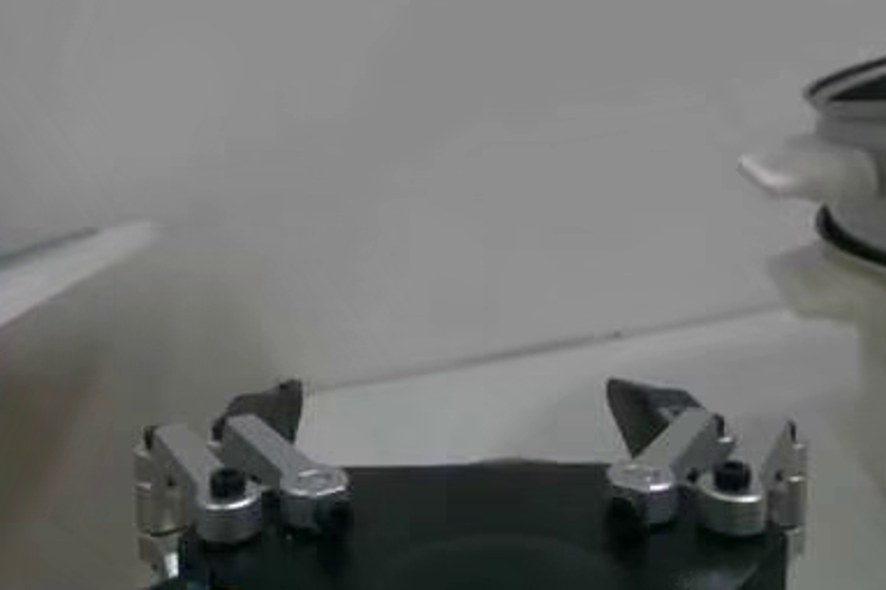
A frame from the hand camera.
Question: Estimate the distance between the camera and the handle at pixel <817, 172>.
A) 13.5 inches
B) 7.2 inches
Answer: A) 13.5 inches

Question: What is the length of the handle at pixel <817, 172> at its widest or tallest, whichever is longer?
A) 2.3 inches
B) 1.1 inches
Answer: A) 2.3 inches

